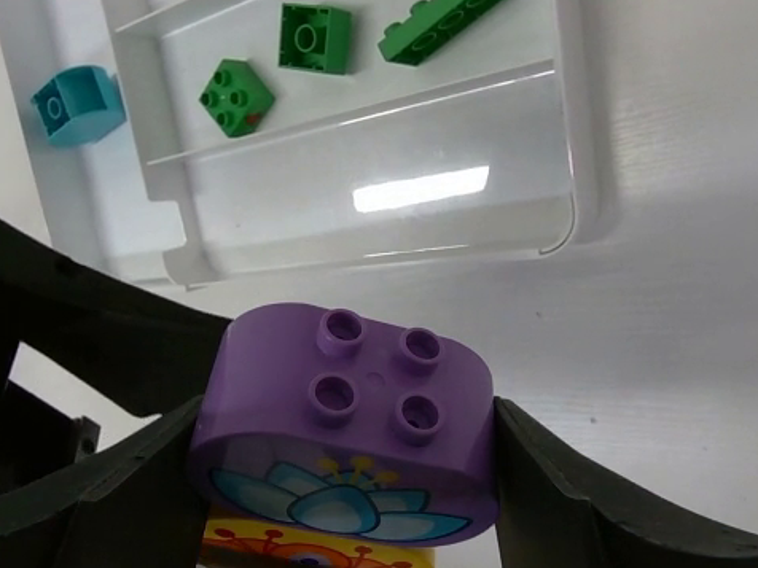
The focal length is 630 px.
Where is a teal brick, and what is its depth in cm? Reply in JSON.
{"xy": [77, 108], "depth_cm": 40.3}
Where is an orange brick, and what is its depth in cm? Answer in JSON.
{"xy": [330, 556], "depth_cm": 14.6}
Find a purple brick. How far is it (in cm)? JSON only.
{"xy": [346, 416], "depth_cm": 10.9}
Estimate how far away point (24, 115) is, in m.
0.438
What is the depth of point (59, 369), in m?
0.571
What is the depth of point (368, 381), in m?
0.118
